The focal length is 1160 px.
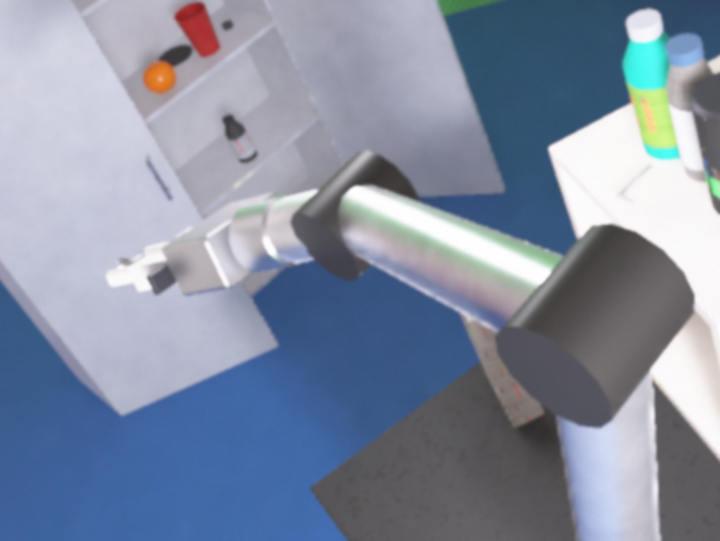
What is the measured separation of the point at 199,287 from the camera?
928 millimetres

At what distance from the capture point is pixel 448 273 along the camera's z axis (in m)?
0.642

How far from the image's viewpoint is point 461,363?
257.4 cm

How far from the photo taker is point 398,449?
4.227 ft

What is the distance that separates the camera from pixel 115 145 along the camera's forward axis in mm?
2396

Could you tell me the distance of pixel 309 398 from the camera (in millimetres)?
2667

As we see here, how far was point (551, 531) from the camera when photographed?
3.754ft

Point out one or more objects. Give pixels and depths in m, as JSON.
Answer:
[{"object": "bottle", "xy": [651, 84], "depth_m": 1.012}]

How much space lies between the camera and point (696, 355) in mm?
1211

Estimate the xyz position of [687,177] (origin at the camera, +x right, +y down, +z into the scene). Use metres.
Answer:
(0.301, -0.085, 1.044)
